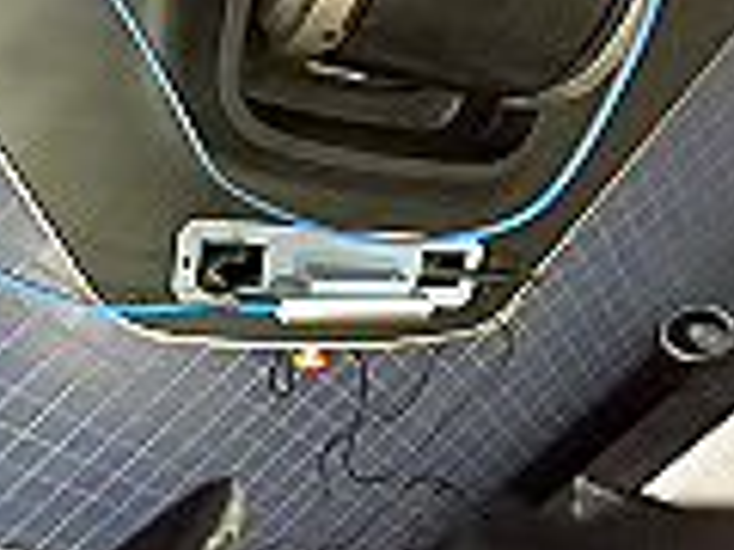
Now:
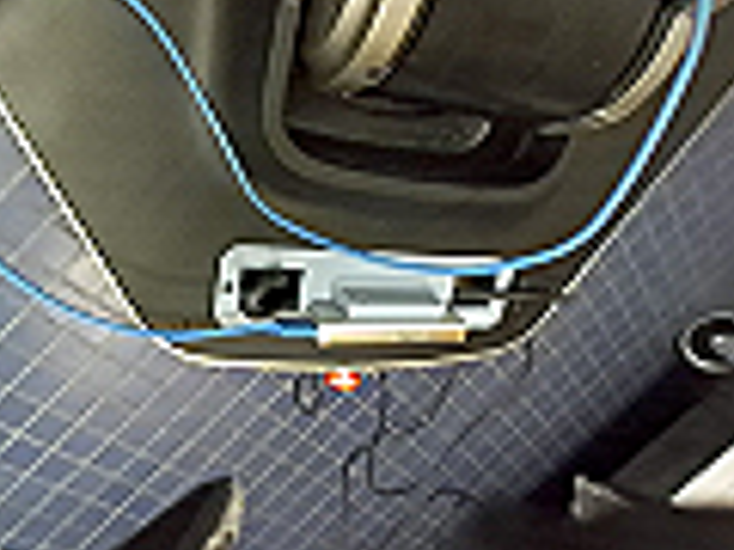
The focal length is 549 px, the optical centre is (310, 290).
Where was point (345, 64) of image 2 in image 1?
[296, 27]
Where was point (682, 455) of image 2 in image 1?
[658, 443]
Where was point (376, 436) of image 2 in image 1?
[355, 424]
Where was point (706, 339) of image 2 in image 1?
[682, 327]
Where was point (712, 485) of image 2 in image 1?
[687, 473]
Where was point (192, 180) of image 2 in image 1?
[147, 149]
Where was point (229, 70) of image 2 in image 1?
[183, 35]
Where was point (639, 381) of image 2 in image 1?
[618, 370]
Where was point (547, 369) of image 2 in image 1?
[527, 357]
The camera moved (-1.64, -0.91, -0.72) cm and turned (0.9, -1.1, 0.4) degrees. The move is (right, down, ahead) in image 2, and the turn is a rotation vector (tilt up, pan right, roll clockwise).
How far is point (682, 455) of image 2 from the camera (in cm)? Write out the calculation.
Match in image 1: (658, 443)
Lens distortion: small
Corrected for the turn = (658, 443) rotated by (-0.9, 1.1, -0.4) degrees = (676, 452)
Parallax in x = 676 - 682 = -6 px, too small to triangulate
Depth by eye ≈ 98.1 cm
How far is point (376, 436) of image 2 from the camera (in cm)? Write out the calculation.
Match in image 1: (355, 424)
Lens distortion: small
Corrected for the turn = (355, 424) rotated by (-0.9, 1.1, -0.4) degrees = (367, 433)
Parallax in x = 367 - 376 = -9 px, too small to triangulate
Depth by eye ≈ 96.5 cm
